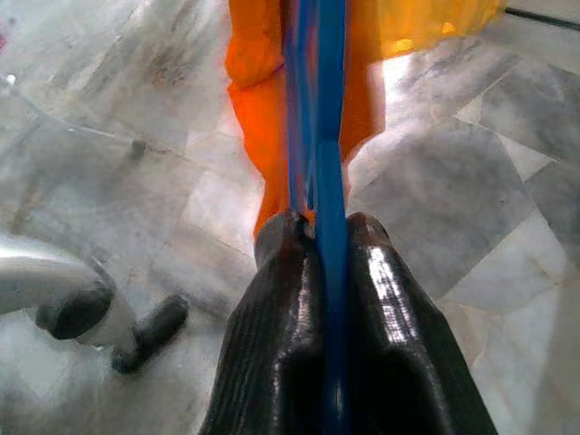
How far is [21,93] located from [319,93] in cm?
144.8

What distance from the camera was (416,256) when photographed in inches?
32.29

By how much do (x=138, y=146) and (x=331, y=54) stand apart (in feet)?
3.506

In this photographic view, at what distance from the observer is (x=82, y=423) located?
0.767m

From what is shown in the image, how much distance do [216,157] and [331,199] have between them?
3.121 ft

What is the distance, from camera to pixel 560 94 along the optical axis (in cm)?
97.4

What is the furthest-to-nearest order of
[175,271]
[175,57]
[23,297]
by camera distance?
[175,57] → [175,271] → [23,297]

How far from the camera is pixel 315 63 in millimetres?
75

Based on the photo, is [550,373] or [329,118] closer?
[329,118]

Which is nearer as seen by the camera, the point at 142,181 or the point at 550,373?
the point at 550,373

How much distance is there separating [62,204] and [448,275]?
97.3 cm

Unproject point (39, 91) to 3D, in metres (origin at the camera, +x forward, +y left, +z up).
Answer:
(1.187, 0.794, 0.400)

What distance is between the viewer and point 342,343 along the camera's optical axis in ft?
0.226

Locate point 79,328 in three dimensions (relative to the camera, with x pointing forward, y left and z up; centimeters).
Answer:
(47.5, 26.6, -14.1)

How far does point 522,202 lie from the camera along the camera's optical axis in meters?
0.853

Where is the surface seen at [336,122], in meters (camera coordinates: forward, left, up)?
(0.078, -0.010, 0.020)

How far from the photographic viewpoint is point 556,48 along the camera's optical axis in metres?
1.039

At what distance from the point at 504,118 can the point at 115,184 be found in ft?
3.379

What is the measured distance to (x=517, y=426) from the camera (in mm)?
683

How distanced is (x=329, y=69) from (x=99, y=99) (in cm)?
125.5

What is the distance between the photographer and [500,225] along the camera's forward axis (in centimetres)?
83.3

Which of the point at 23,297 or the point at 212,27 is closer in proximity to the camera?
the point at 23,297

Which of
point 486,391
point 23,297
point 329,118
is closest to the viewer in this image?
point 329,118
